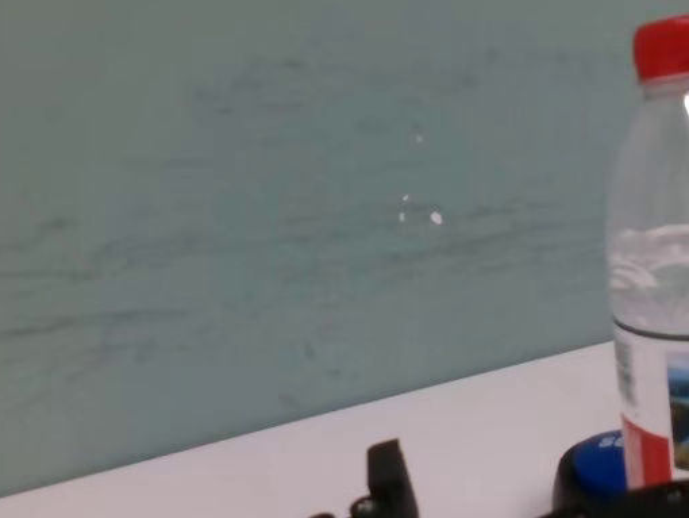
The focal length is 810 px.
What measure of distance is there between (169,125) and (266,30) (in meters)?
0.087

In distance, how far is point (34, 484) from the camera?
52.3cm

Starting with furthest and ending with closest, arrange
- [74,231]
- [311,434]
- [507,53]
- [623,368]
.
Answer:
[507,53], [311,434], [74,231], [623,368]

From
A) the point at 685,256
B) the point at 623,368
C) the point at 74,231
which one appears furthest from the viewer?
the point at 74,231

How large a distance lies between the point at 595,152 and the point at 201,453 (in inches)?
14.23

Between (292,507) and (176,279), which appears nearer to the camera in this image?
(292,507)

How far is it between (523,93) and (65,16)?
31.0 cm

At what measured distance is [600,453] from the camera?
0.374 meters

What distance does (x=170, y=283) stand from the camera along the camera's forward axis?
530 millimetres

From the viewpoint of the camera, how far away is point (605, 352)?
0.621m

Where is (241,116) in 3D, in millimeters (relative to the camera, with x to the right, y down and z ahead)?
(-66, -91, 528)

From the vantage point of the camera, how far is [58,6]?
1.593 ft

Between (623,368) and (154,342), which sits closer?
(623,368)

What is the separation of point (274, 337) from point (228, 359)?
1.34 inches

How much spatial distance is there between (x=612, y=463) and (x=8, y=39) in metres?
0.399

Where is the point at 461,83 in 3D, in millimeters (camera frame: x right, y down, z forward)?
(82, -124, 572)

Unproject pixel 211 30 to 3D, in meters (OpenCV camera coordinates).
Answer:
(-0.083, -0.142, 0.514)

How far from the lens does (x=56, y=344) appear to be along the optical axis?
514mm

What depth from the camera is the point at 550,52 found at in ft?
1.935

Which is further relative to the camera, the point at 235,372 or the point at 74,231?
the point at 235,372

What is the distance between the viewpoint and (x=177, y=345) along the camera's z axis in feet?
1.764

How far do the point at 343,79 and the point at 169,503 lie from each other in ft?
0.950

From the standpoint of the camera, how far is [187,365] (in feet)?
1.778
